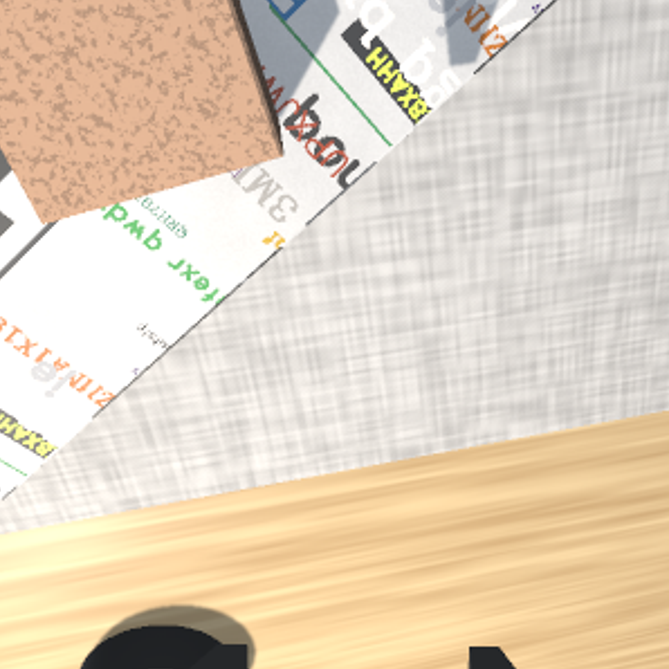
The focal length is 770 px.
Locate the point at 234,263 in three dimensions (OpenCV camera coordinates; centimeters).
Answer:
(-2.4, -1.7, 20.0)

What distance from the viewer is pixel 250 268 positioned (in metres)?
0.20

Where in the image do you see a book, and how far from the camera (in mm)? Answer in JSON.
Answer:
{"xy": [353, 28], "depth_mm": 176}

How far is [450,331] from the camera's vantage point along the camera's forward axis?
22.7 centimetres

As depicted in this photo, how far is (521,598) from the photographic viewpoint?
0.948ft

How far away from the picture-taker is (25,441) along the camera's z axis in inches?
8.65

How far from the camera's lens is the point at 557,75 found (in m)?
0.20

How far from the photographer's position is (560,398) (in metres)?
0.24

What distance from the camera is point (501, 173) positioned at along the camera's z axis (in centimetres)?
20.6

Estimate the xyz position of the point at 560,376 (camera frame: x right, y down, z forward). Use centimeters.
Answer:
(7.2, 1.3, 23.8)

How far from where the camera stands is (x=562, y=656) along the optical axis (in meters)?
0.31
